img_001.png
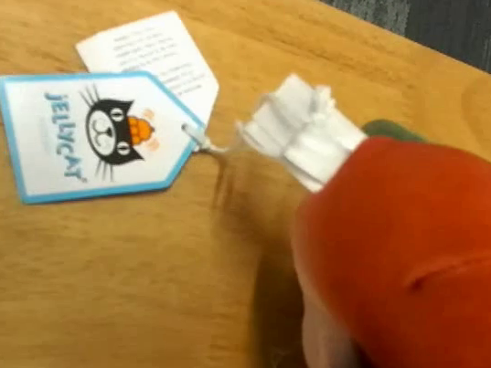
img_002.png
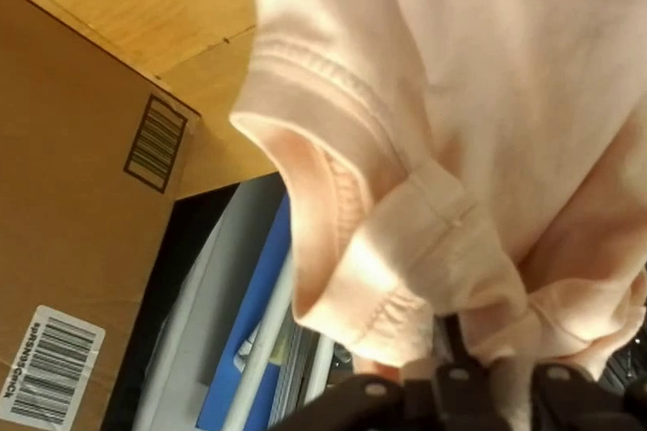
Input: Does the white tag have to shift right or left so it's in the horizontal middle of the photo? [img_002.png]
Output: Right
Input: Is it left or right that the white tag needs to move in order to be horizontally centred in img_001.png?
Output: Right
